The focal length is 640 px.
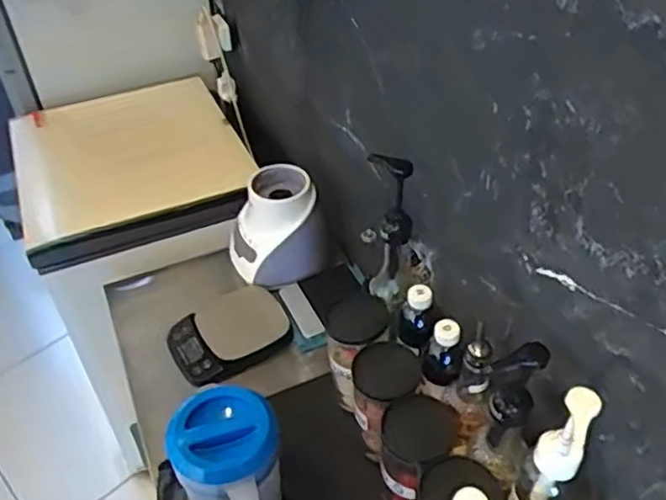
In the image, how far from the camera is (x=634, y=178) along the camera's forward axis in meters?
0.506

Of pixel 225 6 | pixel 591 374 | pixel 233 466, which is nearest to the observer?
pixel 591 374

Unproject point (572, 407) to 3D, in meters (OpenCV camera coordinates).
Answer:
(0.230, 0.152, 0.618)

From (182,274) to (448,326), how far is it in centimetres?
64.7

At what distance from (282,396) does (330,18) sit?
2.046ft

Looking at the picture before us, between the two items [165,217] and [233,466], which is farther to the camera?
[165,217]

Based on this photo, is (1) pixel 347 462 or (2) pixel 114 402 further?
(2) pixel 114 402

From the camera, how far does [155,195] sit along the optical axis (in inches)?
63.87

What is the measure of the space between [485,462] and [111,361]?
3.361 ft

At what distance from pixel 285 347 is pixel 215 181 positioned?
59.9cm

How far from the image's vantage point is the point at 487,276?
0.766 m

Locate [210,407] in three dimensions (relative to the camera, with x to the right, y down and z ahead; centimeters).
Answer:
(-14.4, 18.6, 75.8)

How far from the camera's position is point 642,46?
469 millimetres

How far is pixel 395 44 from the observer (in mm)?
1104

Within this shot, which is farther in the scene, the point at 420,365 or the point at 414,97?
the point at 414,97

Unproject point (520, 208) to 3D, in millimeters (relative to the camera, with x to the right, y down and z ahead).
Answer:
(193, -43, 659)

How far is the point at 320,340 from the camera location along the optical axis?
112.0 centimetres

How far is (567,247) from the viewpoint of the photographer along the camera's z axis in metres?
0.616

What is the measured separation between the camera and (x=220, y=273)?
1274 mm

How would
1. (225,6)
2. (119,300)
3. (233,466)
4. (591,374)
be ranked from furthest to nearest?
(225,6), (119,300), (233,466), (591,374)

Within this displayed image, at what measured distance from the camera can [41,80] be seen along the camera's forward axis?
1848mm

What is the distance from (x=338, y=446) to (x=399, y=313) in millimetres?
208

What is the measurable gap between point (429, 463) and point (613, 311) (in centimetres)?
30.4
